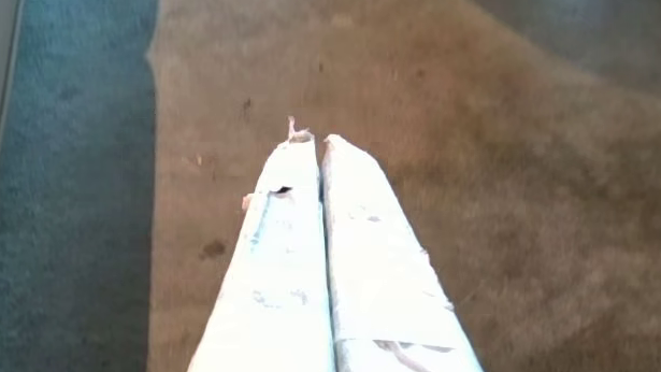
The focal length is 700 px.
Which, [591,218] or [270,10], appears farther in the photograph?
[270,10]

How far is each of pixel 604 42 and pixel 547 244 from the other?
29.9 cm

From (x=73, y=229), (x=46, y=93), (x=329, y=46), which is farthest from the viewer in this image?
(x=329, y=46)

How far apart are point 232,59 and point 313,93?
0.111m

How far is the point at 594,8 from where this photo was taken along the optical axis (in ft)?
3.169

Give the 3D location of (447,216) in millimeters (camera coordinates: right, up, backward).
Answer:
(129, -36, -818)

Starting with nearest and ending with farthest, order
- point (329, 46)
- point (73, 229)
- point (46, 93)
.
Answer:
point (73, 229), point (46, 93), point (329, 46)

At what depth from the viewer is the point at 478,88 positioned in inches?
35.24

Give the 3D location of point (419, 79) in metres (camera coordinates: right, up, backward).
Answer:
(0.106, 0.131, -0.892)

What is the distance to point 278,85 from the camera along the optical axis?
34.22 inches

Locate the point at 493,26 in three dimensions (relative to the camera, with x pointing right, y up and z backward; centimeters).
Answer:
(20.6, 20.5, -93.7)

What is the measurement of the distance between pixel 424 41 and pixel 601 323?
15.58 inches

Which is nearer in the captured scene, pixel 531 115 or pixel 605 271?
pixel 605 271

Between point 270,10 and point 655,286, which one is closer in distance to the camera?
point 655,286

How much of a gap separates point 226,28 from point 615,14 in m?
0.508

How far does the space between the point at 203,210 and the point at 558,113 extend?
17.60 inches

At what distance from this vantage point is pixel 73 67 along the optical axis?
850mm

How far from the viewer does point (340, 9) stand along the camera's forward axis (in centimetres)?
92.7

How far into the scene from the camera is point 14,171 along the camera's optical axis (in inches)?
30.72

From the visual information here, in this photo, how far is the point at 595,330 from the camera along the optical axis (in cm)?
78.0

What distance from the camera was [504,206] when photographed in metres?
0.831

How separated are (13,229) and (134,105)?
0.205 meters

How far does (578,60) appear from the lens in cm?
92.6
